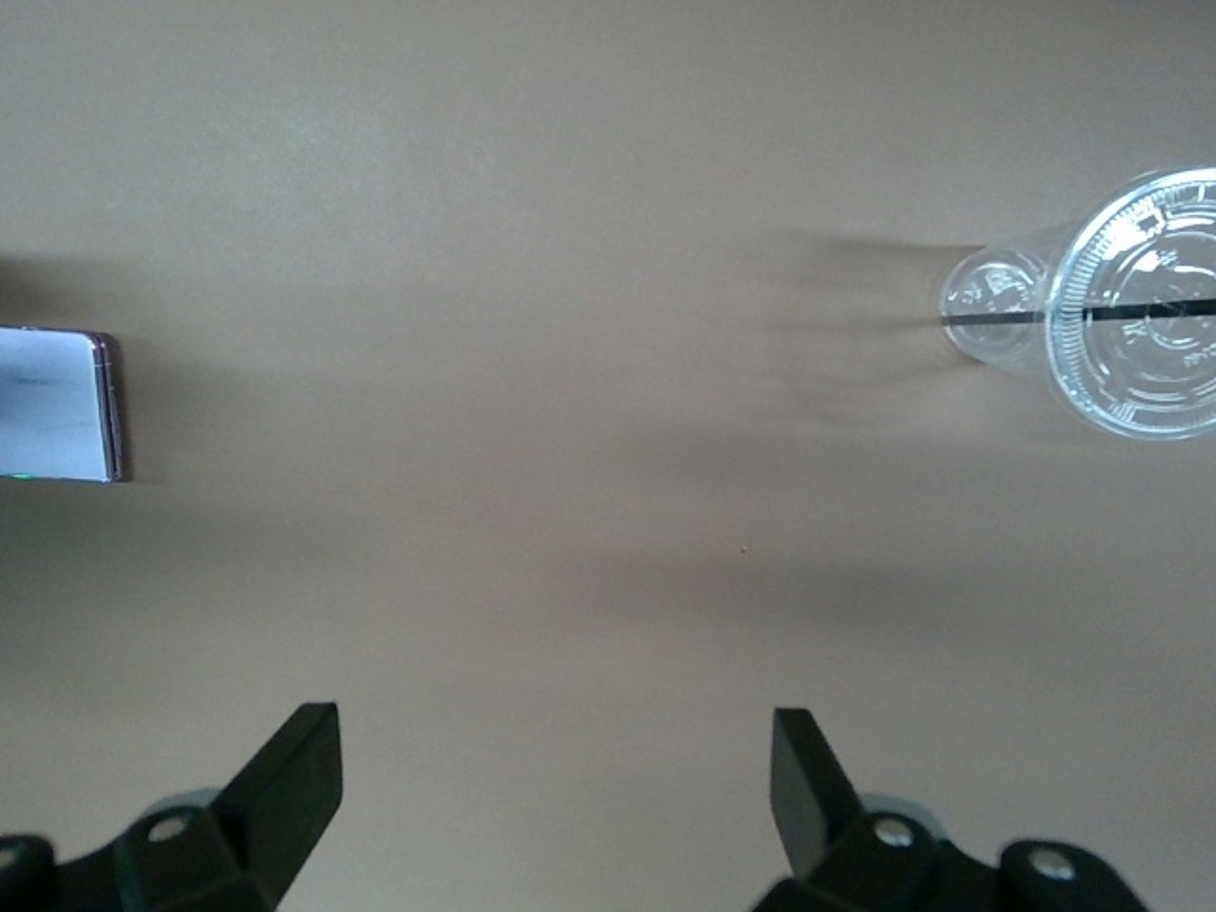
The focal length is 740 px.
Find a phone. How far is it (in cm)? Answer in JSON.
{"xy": [61, 432], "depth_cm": 41.1}
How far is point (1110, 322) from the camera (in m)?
0.273
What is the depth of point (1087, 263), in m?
0.265
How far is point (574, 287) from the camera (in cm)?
40.7
